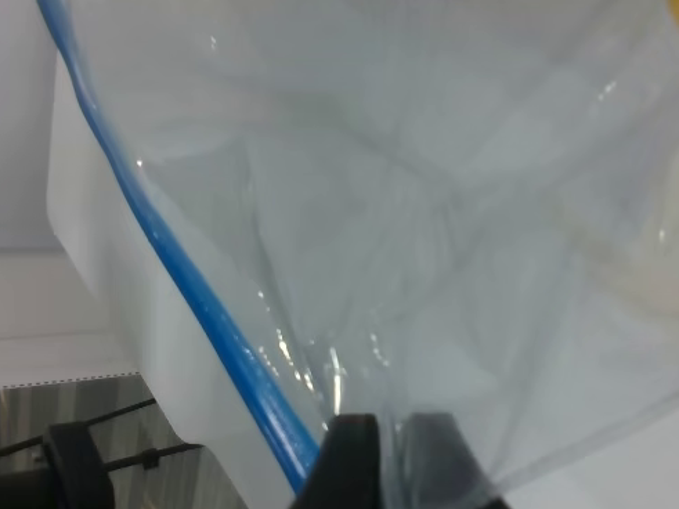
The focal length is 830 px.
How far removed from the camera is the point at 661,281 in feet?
0.849

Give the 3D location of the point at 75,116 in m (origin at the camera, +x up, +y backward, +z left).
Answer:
(0.128, -0.791, 0.246)

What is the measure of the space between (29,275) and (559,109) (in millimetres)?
764

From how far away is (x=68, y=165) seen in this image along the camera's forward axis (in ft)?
2.697

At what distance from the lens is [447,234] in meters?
0.334

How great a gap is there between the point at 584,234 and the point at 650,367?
0.166 feet

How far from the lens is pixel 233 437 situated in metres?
0.505

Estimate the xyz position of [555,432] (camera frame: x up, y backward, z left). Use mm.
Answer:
(-61, -284, -74)

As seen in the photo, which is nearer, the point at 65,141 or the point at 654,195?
the point at 654,195

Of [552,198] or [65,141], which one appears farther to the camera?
[65,141]

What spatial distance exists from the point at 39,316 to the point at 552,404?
0.791m

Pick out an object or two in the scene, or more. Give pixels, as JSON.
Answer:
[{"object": "blue strip", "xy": [181, 270]}]

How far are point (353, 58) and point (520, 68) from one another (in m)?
0.107

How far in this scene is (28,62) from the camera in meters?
0.805

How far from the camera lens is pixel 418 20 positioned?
35.8cm

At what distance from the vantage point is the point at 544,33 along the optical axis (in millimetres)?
300

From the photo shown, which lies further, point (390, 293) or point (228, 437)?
point (228, 437)

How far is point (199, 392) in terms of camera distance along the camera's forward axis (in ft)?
1.797
